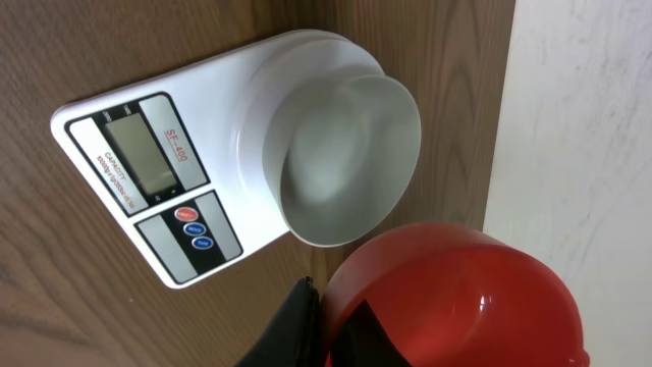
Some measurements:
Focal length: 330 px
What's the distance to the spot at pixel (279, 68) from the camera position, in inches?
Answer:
Looks like 8.1 in.
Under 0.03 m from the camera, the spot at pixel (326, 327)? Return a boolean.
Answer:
False
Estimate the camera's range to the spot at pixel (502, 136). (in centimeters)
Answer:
It's roughly 48.8 cm from the lens.
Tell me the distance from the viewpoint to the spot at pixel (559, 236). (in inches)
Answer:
19.4 in from the camera.
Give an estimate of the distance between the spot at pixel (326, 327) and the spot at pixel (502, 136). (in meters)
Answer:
Roughly 0.498 m in a straight line.
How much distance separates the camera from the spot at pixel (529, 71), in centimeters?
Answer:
I'd say 41.3 cm.
